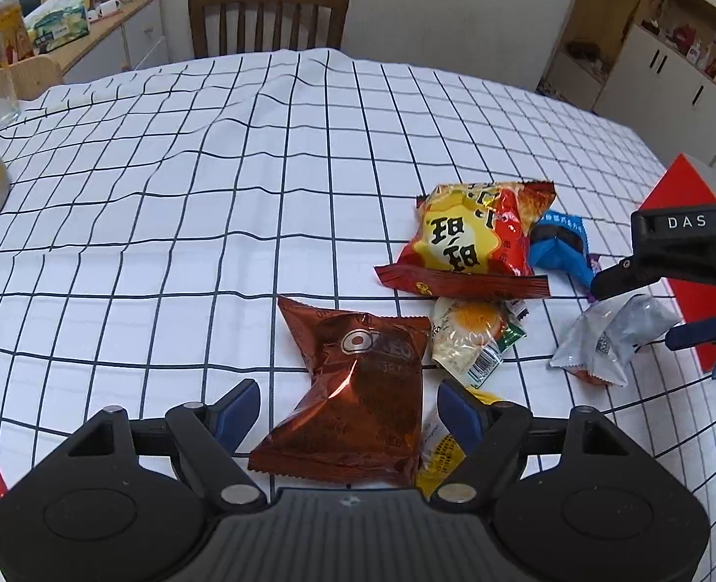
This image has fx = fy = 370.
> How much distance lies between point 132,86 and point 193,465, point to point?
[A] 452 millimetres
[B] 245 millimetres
A
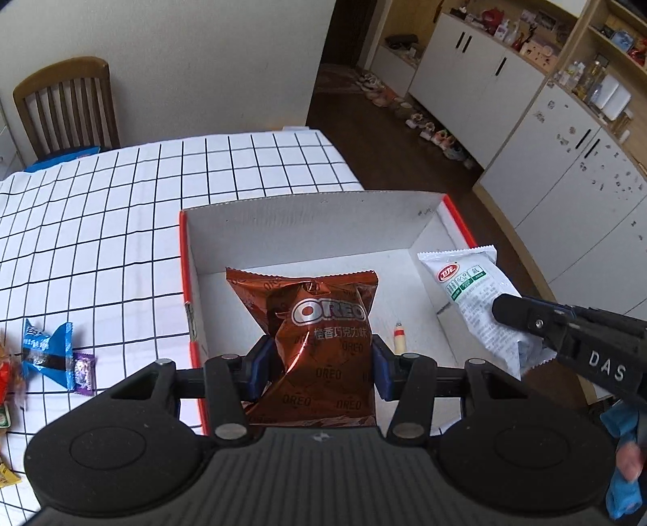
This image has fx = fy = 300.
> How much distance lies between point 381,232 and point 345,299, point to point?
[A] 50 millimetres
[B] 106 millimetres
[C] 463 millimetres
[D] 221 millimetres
D
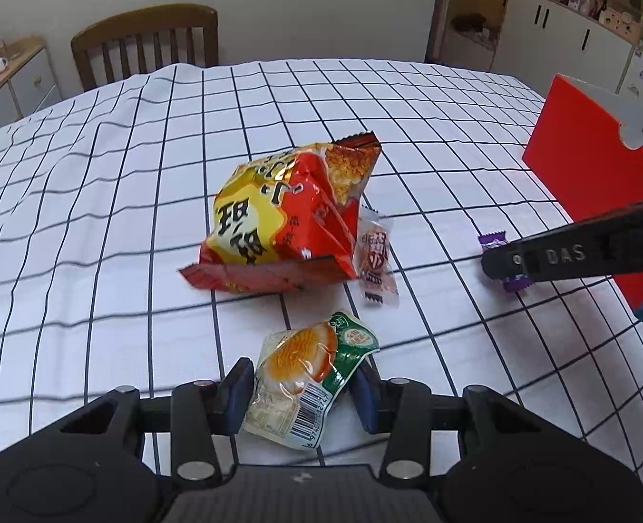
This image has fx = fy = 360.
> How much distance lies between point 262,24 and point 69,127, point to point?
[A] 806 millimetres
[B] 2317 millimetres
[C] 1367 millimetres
A
